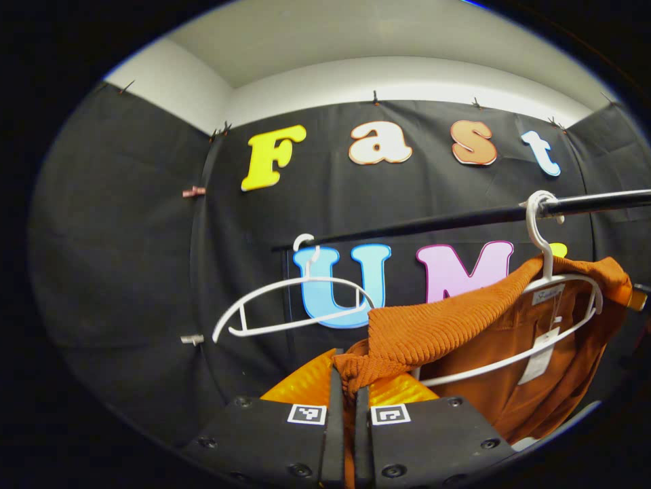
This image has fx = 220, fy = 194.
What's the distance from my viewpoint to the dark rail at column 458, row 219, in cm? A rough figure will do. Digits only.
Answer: 20
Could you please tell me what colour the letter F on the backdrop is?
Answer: The letter F is yellow.
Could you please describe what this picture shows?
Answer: A gripper is holding part of a ribbed garment that is partly on a hanger on a rail, with another hanger beside it and large colourful letters on a dark backdrop behind.
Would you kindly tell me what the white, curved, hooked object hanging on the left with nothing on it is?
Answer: An empty clothes hanger.
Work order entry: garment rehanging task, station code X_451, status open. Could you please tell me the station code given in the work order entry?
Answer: X_451
